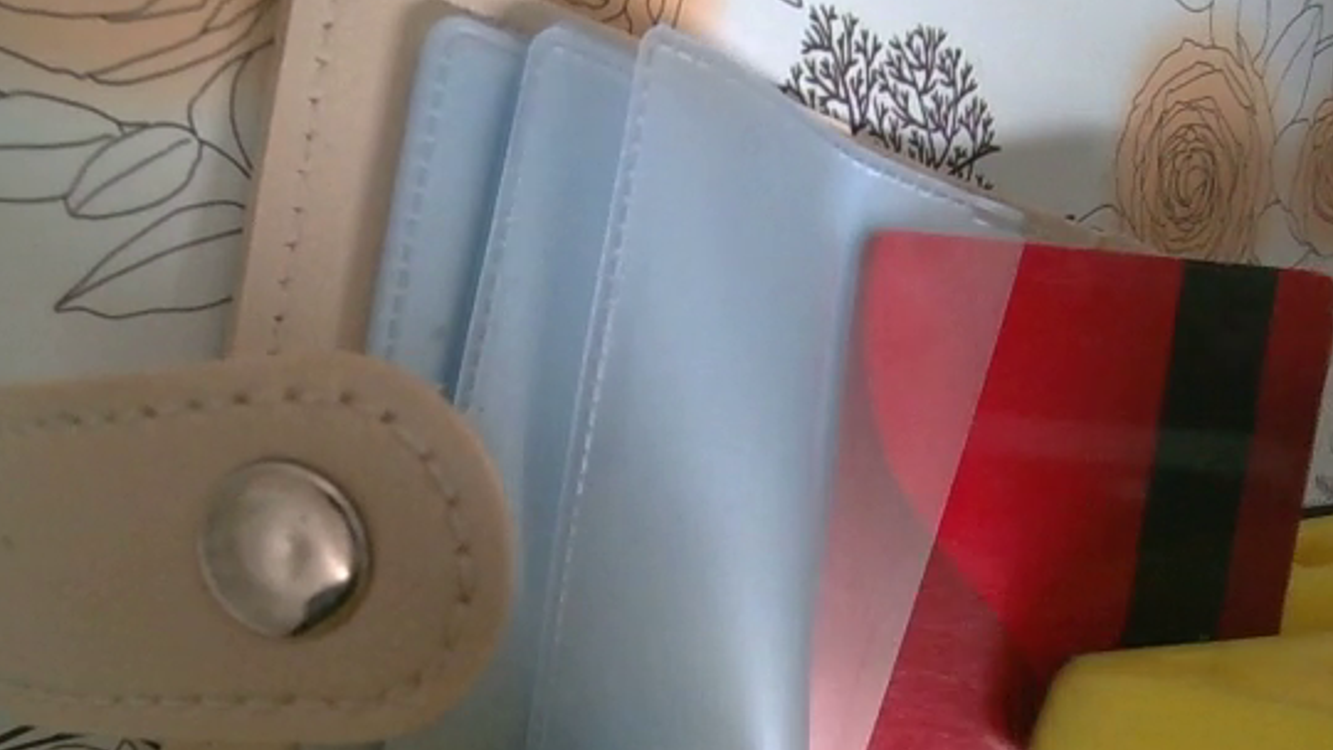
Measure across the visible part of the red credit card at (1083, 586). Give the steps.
Physical span ≈ 5.2 cm
Edge pixels: (830, 553), (1280, 613)
Apparent span = √((1280 − 830)² + (613 − 553)²) = 454 px
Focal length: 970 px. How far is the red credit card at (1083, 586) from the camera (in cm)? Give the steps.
Distance = focal length × physical span ÷ apparent span = 970 × 5.2 ÷ 454 = 11.1 cm
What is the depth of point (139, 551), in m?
0.07
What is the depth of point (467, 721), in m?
0.09
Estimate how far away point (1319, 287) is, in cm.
10.4
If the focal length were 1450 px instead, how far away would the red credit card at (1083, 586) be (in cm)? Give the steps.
Distance = focal length × physical span ÷ apparent span = 1450 × 5.2 ÷ 454 = 16.6 cm
